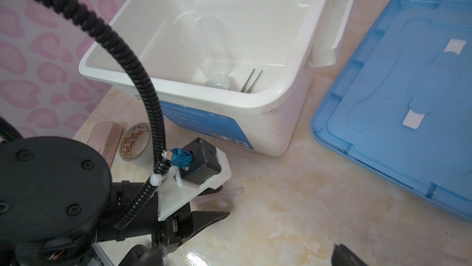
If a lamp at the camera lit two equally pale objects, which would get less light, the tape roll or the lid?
The tape roll
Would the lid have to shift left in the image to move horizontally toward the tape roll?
Yes
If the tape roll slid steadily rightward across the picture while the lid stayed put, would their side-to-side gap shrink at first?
Yes
